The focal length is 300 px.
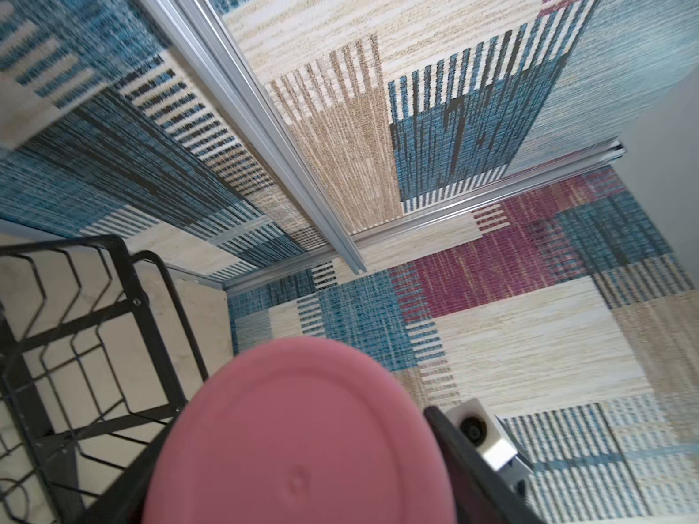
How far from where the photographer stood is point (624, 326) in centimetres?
62.5

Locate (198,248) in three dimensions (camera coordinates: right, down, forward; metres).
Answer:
(-0.321, -0.027, 0.591)

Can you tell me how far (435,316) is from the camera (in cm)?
70.0

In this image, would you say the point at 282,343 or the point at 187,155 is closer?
the point at 282,343

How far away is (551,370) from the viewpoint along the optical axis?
0.632 metres

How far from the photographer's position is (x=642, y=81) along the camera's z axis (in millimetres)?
480

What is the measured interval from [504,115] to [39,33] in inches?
21.05

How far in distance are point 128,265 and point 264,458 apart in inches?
9.12

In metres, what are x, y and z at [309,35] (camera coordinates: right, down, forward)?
(-0.039, -0.198, 0.268)

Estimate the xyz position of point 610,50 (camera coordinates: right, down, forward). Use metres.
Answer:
(0.311, -0.240, 0.397)

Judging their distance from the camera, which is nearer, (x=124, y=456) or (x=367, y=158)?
(x=124, y=456)

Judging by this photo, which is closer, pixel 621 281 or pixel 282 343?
pixel 282 343

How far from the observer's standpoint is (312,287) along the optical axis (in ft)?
2.561

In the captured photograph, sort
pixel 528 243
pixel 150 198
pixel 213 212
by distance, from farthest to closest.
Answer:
pixel 528 243
pixel 213 212
pixel 150 198

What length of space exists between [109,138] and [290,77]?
8.52 inches

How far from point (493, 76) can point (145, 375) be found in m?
0.660

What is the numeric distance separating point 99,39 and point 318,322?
0.640m

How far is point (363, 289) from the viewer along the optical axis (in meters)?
0.751

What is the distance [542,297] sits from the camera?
66.4 cm

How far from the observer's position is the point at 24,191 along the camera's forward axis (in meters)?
0.318

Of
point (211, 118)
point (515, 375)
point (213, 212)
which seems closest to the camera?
point (211, 118)

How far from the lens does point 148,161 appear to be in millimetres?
350

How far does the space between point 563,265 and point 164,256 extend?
823 millimetres
